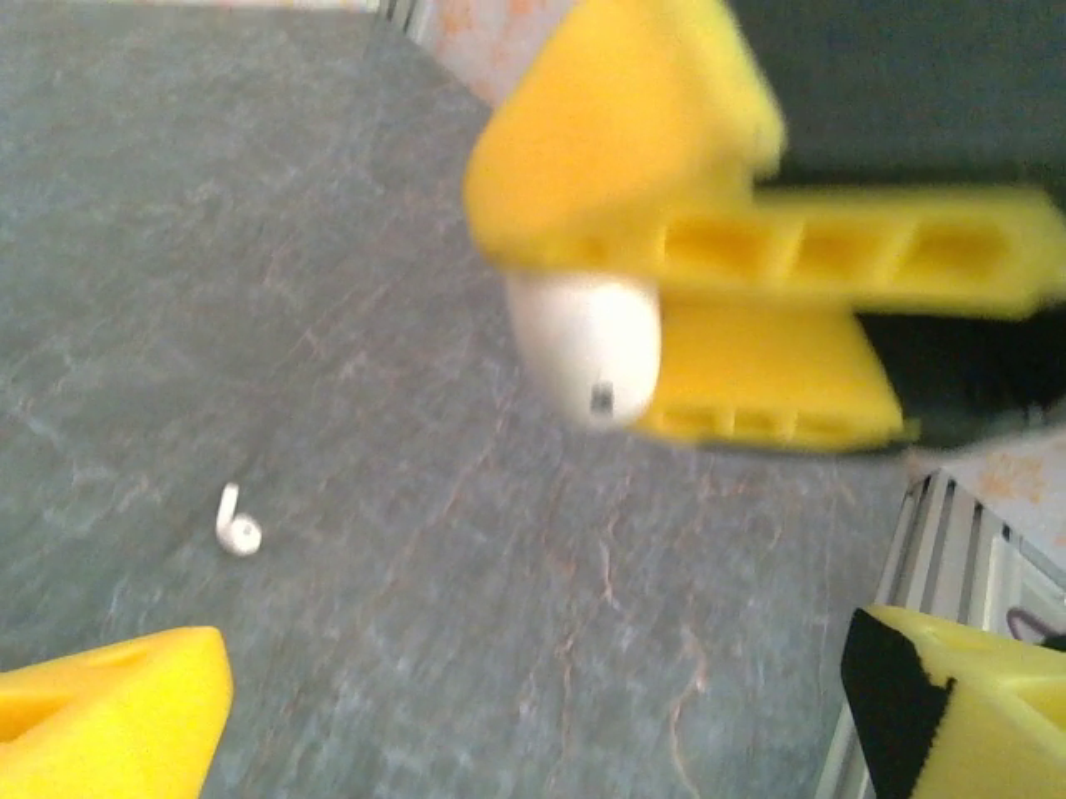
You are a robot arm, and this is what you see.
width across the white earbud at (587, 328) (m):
0.020
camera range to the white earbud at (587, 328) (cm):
8.3
